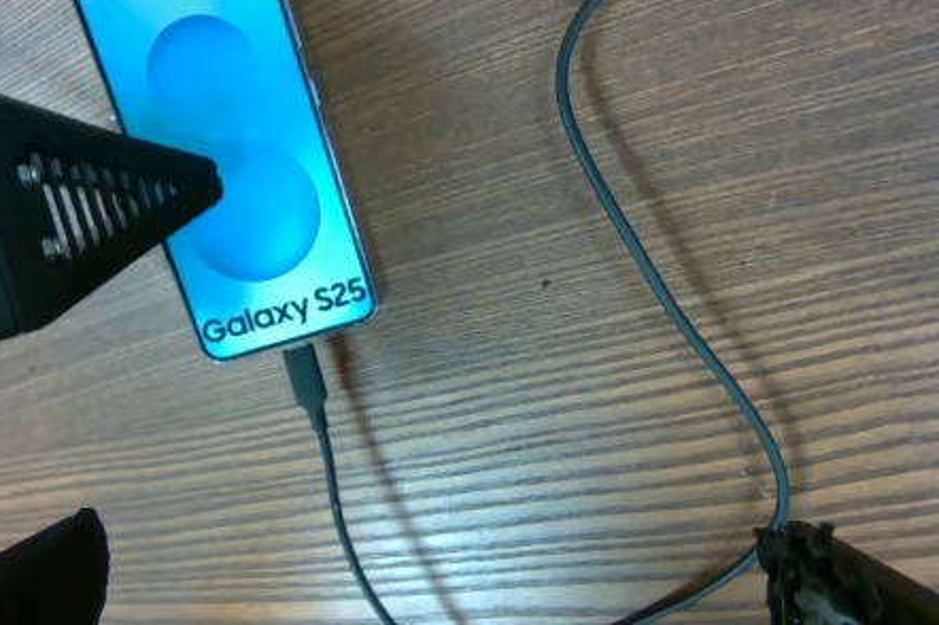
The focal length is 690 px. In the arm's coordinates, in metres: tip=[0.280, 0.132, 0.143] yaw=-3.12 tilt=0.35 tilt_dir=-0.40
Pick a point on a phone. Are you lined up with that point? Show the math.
Phone: pixel (183, 7)
Going straight down, the gripper lands at: (584, 281)
Offset right in the image ≈ -0.134 m
Offset up in the image ≈ 0.089 m
Image right, in the arm's axes = (cos(yaw), sin(yaw)) = (cos(-3.12), sin(-3.12)) = (-1.000, -0.022)
Image up, in the arm's axes = (-sin(yaw), cos(yaw)) = (0.022, -1.000)
Move = offset right × image right + offset up × image up = -0.134 × (-1.000, -0.022) + 0.089 × (0.022, -1.000) = (0.136, -0.086) m
New position = tip + move = (0.280, 0.132) + (0.136, -0.086) = (0.416, 0.046) m
Distance to move = √(0.136² + (-0.086)²) = 0.161 m
Lined up (within 0.02 m)? 0.161 ≥ 0.02, so no
